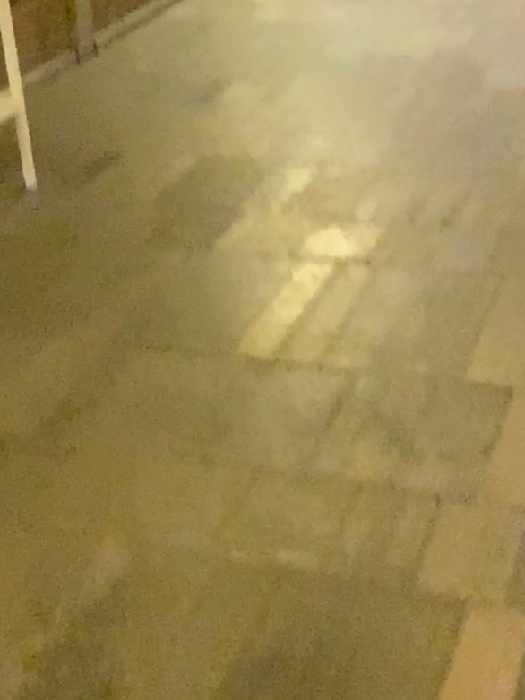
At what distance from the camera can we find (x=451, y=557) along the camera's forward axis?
2444 mm

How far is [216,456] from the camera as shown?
2779mm

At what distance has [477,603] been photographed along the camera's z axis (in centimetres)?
232

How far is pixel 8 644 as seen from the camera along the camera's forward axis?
2.21 meters

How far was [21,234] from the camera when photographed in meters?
3.95

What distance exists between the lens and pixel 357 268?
358 centimetres

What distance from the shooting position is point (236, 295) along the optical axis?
137 inches
